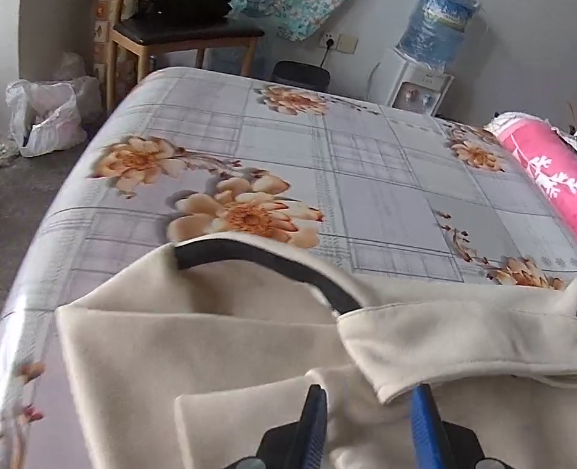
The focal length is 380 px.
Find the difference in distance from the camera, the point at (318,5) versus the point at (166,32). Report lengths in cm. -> 52.9 centimeters.
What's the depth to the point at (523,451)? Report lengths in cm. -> 15.8 centimeters.
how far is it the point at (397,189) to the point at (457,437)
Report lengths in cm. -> 31.5 centimeters.
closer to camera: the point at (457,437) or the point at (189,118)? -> The point at (457,437).
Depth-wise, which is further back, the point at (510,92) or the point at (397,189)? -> The point at (510,92).
